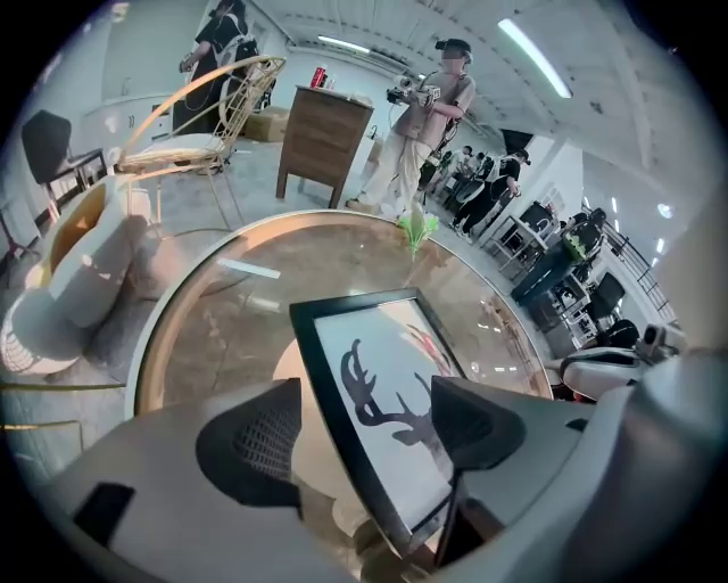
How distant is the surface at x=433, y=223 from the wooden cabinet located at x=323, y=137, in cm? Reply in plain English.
The segment joining the wooden cabinet located at x=323, y=137 and the surface at x=433, y=223 has a length of 99.5 cm.
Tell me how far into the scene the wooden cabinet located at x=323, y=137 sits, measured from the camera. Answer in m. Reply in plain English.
The wooden cabinet located at x=323, y=137 appears at a camera distance of 0.802 m.
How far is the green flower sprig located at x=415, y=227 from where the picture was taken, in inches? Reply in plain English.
The distance between the lens and the green flower sprig located at x=415, y=227 is 12.2 in.
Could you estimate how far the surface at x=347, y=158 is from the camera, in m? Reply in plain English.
Looking through the camera, the surface at x=347, y=158 is about 0.915 m away.
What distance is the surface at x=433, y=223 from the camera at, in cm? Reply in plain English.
The estimated depth of the surface at x=433, y=223 from the camera is 33.2 cm.
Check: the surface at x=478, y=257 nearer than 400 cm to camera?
Yes.
